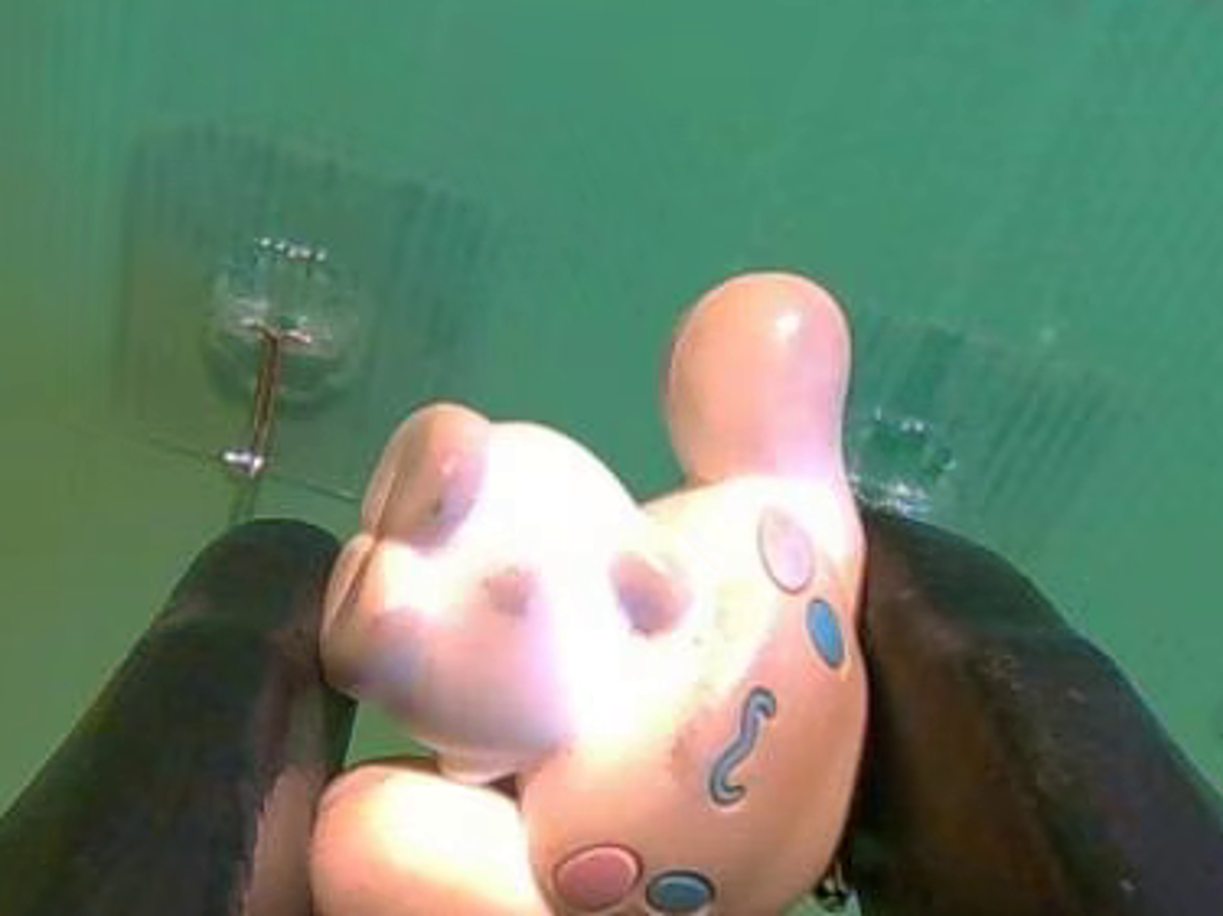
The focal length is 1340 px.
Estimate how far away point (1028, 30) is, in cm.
16.8
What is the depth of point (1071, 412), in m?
0.194
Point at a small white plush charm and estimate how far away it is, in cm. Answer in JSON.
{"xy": [627, 676], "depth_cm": 8.1}
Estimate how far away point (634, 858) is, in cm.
8.0
